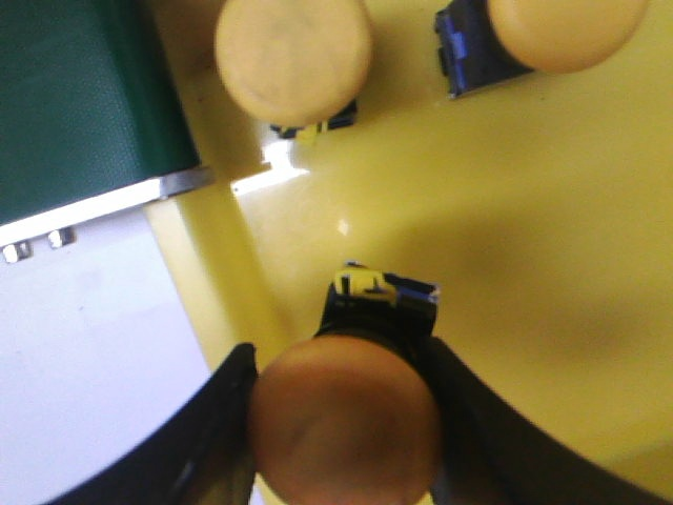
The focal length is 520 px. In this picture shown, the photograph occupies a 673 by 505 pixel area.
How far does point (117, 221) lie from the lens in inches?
8.45

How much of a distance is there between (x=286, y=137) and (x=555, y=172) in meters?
0.11

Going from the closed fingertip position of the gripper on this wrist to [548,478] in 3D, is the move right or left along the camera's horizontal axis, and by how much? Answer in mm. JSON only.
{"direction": "right", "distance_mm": 23}

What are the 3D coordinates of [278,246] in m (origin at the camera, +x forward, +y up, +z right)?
(0.211, -0.003, -0.023)

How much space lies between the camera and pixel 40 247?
0.22 metres

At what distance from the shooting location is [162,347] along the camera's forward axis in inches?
8.69

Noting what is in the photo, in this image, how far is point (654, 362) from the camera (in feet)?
0.71

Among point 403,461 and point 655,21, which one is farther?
point 655,21

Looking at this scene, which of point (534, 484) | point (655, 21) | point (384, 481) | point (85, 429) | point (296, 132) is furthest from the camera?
point (85, 429)

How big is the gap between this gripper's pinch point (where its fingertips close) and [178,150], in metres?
0.08

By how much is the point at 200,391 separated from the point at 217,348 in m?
0.10

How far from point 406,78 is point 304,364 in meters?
0.14

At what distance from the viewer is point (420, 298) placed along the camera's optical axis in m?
0.12

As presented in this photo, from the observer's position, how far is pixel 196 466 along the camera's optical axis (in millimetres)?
70

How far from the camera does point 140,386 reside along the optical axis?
0.733 ft

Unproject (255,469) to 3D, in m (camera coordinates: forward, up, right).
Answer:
(0.097, -0.043, -0.015)

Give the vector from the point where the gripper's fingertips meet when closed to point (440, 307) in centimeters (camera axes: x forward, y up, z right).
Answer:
(9.8, 0.4, 4.1)

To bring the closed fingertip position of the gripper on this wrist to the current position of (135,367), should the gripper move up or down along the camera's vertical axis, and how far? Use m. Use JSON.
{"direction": "down", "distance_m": 0.022}

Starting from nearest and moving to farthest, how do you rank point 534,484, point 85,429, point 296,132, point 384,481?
point 534,484 < point 384,481 < point 296,132 < point 85,429

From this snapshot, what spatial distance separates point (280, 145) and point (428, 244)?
72 millimetres

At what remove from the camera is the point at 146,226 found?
21.4 centimetres

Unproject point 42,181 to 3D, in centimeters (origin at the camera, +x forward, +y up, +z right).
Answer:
(14.0, 1.6, -7.8)

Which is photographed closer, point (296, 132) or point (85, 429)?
point (296, 132)

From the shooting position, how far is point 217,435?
0.257ft

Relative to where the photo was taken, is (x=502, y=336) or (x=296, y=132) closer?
(x=296, y=132)

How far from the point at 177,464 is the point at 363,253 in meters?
0.15

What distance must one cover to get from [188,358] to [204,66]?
0.390 ft
